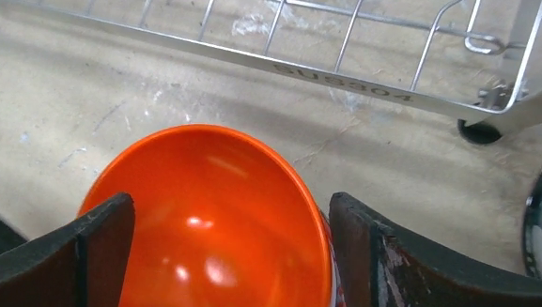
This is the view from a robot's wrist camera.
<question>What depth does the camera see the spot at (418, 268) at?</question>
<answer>about 0.083 metres</answer>
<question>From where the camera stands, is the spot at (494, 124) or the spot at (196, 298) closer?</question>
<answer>the spot at (196, 298)</answer>
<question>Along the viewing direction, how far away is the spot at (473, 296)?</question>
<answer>about 0.065 metres</answer>
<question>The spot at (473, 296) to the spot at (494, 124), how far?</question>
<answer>about 0.176 metres</answer>
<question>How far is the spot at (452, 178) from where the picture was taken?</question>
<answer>about 0.242 metres</answer>
